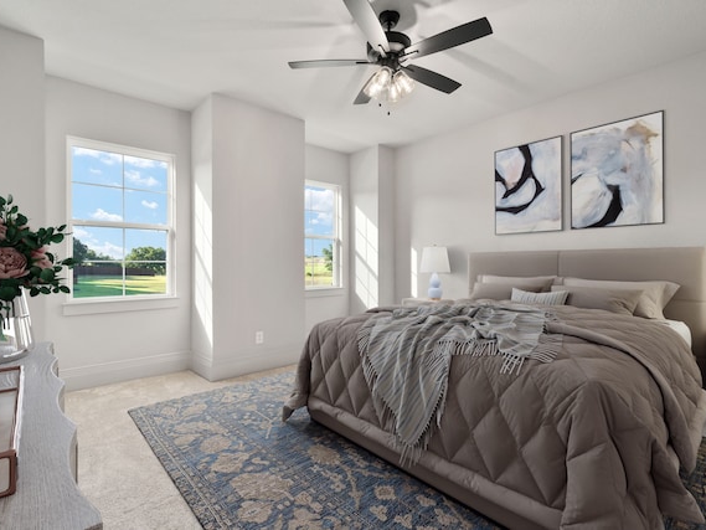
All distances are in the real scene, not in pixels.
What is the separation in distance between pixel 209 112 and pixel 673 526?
14.0ft

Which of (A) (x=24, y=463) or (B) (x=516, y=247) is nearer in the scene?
(A) (x=24, y=463)

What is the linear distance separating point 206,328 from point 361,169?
3014 mm

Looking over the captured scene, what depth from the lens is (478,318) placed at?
227cm

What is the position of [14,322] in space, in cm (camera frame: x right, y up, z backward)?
(-125, -21, -147)

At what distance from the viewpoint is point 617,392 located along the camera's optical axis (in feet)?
4.42

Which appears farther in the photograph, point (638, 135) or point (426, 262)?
point (426, 262)

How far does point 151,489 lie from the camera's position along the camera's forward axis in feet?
6.30

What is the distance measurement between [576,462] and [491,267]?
2.99m

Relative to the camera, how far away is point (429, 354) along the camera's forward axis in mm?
1873

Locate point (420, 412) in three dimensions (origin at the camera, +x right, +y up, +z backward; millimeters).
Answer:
(311, -681, -1800)

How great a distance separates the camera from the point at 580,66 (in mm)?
3192

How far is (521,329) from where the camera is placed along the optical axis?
194cm

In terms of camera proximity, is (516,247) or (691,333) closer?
(691,333)

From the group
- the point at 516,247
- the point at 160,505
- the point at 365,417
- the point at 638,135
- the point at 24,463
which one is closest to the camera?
the point at 24,463

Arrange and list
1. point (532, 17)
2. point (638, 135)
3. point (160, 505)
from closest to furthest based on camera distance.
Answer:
point (160, 505) < point (532, 17) < point (638, 135)

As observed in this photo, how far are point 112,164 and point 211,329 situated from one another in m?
1.81

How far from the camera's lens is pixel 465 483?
5.29 feet

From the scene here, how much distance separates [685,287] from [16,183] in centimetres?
498

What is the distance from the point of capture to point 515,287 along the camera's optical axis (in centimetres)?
353

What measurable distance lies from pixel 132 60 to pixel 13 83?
0.80m

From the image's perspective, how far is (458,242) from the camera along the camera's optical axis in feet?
15.3

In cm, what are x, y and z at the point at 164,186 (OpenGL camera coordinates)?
(-192, 80, -403)
